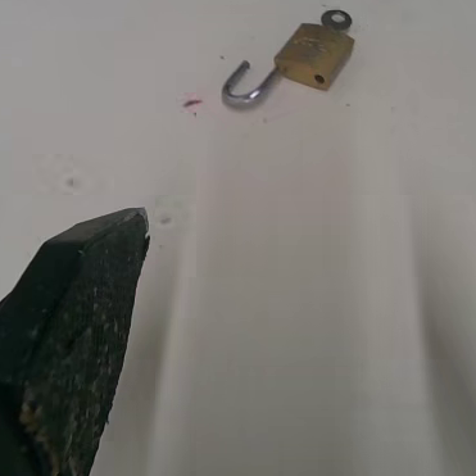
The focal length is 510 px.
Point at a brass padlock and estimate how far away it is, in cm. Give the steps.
Position in the image: (313, 55)
Edge pixels: (234, 107), (347, 36)
Size in the image = √((347 - 234)² + (107 - 36)²) = 133 px
Physical size ≈ 5.3 cm
Distance = focal length · physical size / size in the image = 510 · 5.3 / 133 = 20.3 cm
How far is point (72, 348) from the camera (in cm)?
6.9
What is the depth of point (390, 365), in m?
0.138
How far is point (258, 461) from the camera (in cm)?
12.7
